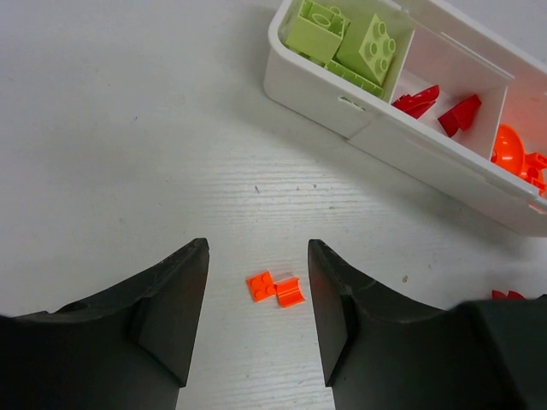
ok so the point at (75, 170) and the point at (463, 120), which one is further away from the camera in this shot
point at (463, 120)
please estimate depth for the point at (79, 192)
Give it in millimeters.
205
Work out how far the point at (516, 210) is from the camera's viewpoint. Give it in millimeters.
246
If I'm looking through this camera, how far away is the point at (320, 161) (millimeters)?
250
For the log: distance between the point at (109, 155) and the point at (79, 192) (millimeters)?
30
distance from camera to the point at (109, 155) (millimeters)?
213
